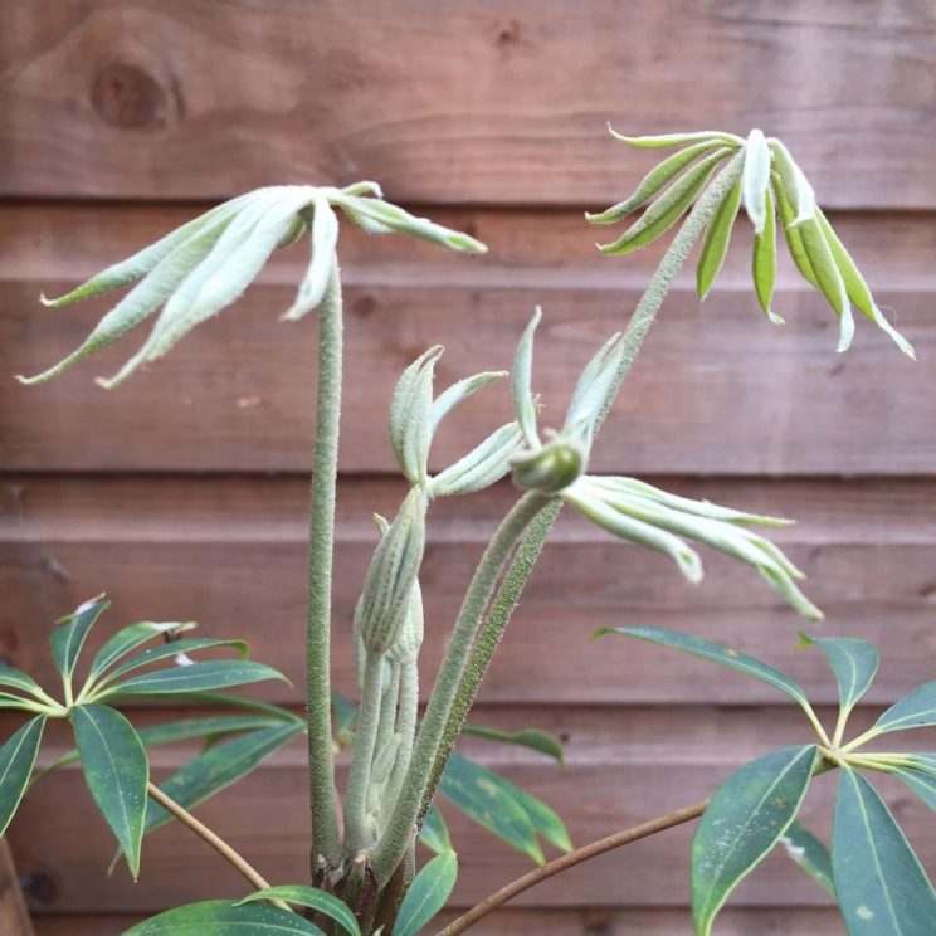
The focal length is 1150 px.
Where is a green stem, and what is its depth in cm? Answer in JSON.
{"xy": [546, 521], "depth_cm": 34.0}
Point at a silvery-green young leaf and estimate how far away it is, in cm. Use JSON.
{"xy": [859, 286], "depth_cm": 35.9}
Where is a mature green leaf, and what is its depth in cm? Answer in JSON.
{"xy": [716, 657], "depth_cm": 40.1}
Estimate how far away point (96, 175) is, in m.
0.555
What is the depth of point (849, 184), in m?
0.571
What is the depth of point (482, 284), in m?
0.587
